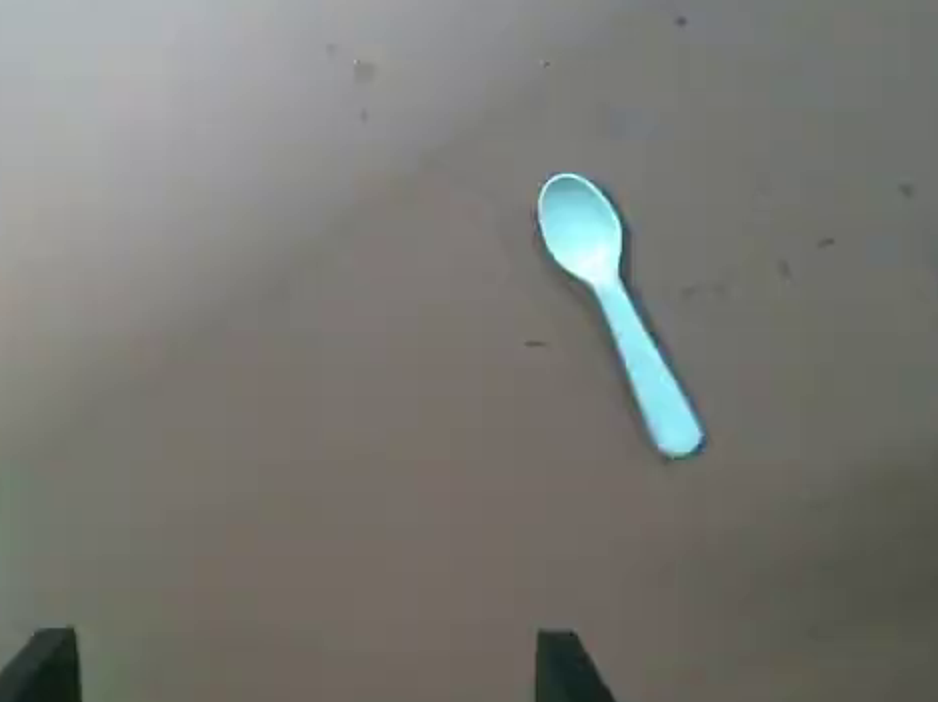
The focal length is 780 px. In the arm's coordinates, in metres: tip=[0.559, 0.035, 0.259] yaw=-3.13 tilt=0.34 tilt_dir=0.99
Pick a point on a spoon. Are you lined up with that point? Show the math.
Spoon: at (579, 219)
Spot straight below the gripper: (439, 282)
Offset right in the picture ~ 0.063 m
Offset up in the picture ~ 0.035 m
Picture right, in the arm's axes = (cos(yaw), sin(yaw)) = (cos(-3.13), sin(-3.13)) = (-1.000, -0.012)
Picture up, in the arm's axes = (-sin(yaw), cos(yaw)) = (0.012, -1.000)
Move = offset right * picture right + offset up * picture up = 0.063 * (-1.000, -0.012) + 0.035 * (0.012, -1.000) = (-0.063, -0.036) m
Goal = tip + move = (0.559, 0.035) + (-0.063, -0.036) = (0.496, -0.001) m
Length of the move = sqrt((-0.063)**2 + (-0.036)**2) = 0.073 m
Lined up (within 0.02 m)? 0.073 >= 0.02, so no
